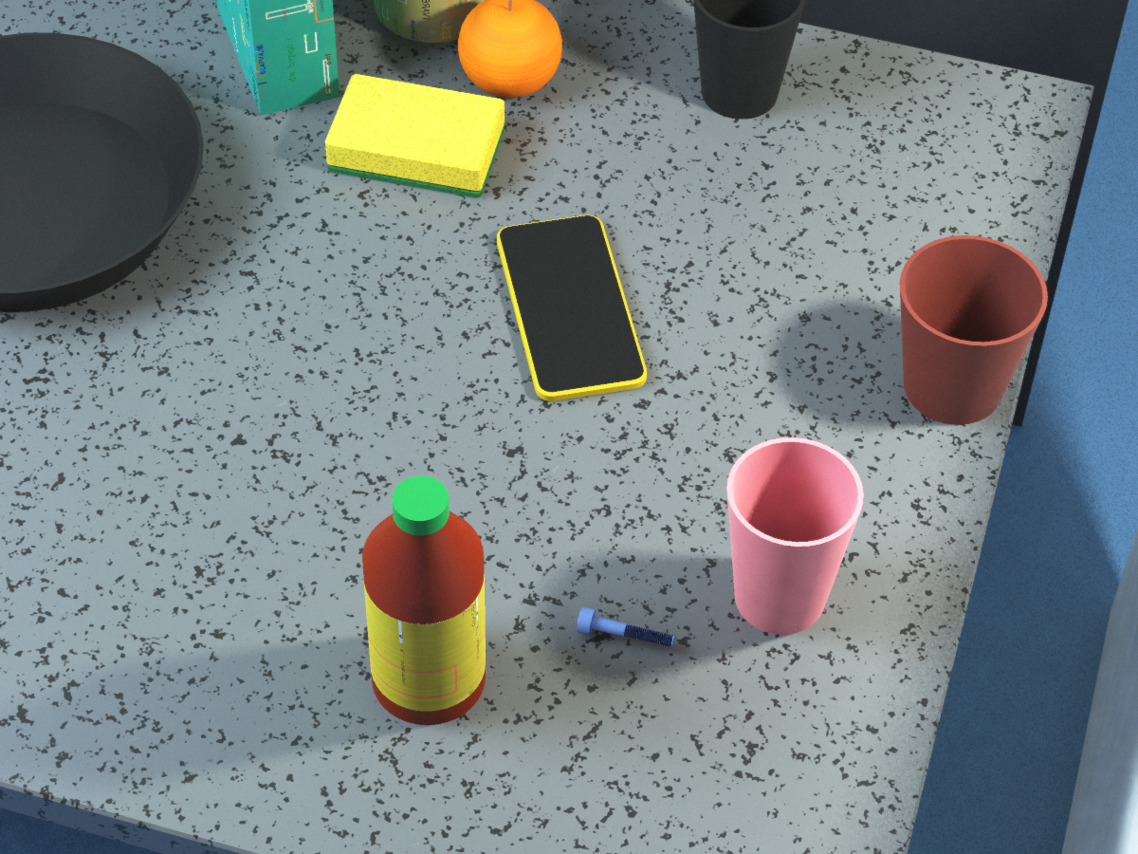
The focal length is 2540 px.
How far away from the viewer does the cup located at (790, 510) sit?
Answer: It's 1.50 m away.
From where this photo was taken, how far away is the phone located at (570, 308)?
Answer: It's about 1.65 m away.
In this picture, how far from the camera is the sponge located at (415, 136)?
Answer: Roughly 1.71 m.
Of the two, the spot at (466, 697) and the spot at (135, 19), which is closest to the camera?
Answer: It's the spot at (466, 697).
Quick one: depth of the spot at (403, 469)?
Answer: Looks like 1.57 m.
For this image, is the camera closer to the spot at (385, 573) or not, when compared with the spot at (981, 409)?
Answer: Yes.
Tell me how far it is between the phone located at (570, 308) and the spot at (403, 469).
Answer: 0.16 m or so.
From this vantage point, how far off is the spot at (768, 55)?
Answer: 1.71 m, roughly.
